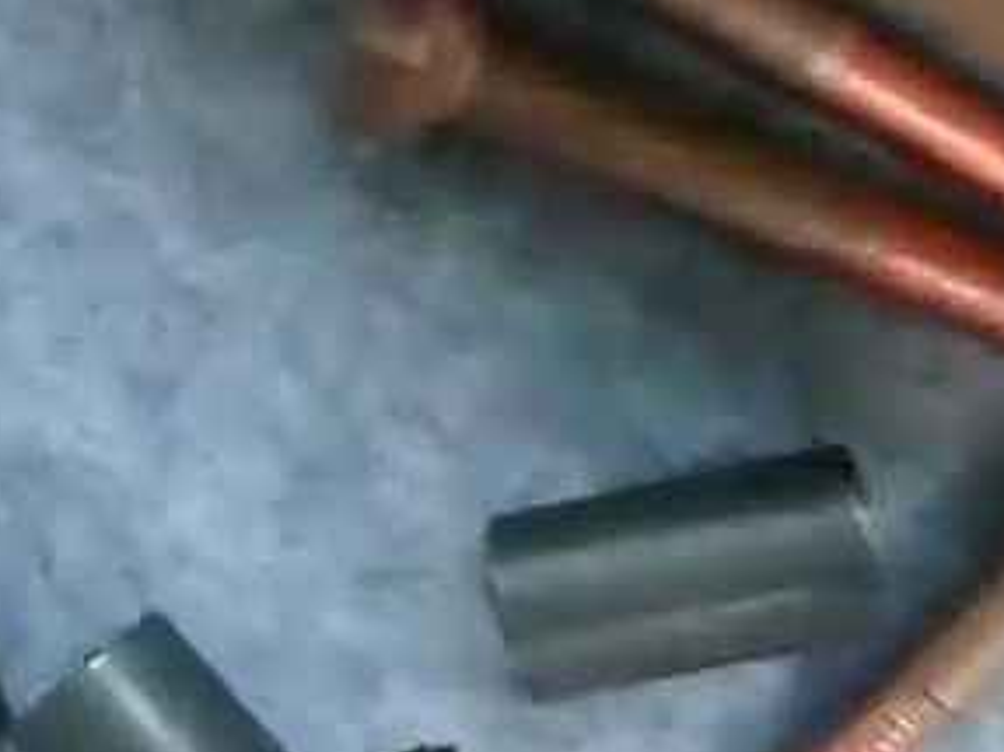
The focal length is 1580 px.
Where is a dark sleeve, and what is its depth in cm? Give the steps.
Pixel: (680, 571)
Edges: (492, 607), (871, 537)
Span in pixels = sqrt((871 - 492)^2 + (607 - 537)^2) = 385 px
True span: about 3.3 cm
Distance = focal length * true span / span in pixels = 1580 * 3.3 / 385 = 13.5 cm
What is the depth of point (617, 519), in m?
0.135
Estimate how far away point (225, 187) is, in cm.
14.3
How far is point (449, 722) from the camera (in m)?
0.147
